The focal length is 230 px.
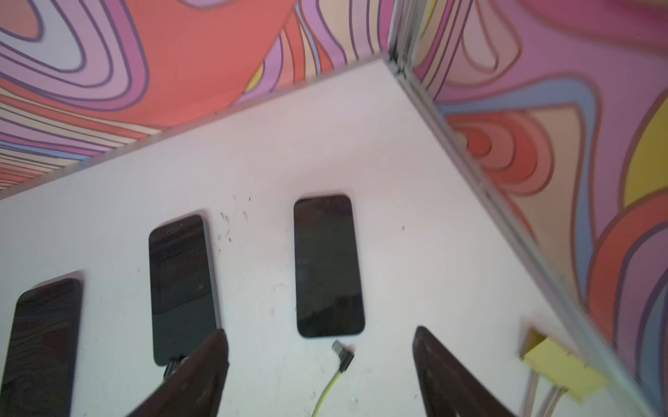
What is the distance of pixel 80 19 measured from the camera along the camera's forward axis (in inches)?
10.06

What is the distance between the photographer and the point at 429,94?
0.377 meters

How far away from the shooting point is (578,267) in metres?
0.248

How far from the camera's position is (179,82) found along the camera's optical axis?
34.2 cm

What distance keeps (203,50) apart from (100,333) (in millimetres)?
351

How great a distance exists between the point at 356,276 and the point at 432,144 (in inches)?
7.92

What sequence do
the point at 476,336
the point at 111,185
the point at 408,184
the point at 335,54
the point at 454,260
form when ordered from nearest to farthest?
the point at 476,336 < the point at 454,260 < the point at 408,184 < the point at 111,185 < the point at 335,54

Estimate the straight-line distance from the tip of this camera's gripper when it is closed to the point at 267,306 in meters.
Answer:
0.185

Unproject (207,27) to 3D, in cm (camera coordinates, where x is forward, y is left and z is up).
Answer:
(30.2, 14.8, 21.8)

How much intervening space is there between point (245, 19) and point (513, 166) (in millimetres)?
381

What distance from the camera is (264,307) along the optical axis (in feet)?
0.860

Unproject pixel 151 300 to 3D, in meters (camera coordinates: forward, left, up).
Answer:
(0.269, 0.197, -0.099)

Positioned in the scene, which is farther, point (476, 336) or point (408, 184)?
point (408, 184)

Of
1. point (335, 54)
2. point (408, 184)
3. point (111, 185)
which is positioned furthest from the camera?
point (335, 54)

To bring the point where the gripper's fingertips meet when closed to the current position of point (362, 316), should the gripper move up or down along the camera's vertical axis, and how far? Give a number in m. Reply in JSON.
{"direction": "down", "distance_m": 0.055}

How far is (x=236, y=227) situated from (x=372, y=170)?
19.1 cm

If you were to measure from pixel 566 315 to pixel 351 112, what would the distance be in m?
0.334

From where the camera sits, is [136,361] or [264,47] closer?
[136,361]

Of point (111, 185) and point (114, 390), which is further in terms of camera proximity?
point (111, 185)

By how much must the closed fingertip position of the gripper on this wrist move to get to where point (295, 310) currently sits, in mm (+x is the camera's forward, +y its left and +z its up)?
(163, 31, -54)

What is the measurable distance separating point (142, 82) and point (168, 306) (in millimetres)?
285

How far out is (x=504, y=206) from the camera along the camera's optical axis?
306 mm

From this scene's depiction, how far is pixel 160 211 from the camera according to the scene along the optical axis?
1.040 feet

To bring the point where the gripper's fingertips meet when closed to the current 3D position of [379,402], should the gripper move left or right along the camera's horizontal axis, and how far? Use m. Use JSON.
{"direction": "right", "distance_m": 0.054}

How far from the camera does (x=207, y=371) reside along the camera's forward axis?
6.9 centimetres

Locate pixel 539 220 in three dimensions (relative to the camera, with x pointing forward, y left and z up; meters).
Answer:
(0.272, -0.253, -0.013)

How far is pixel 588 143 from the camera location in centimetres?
20.5
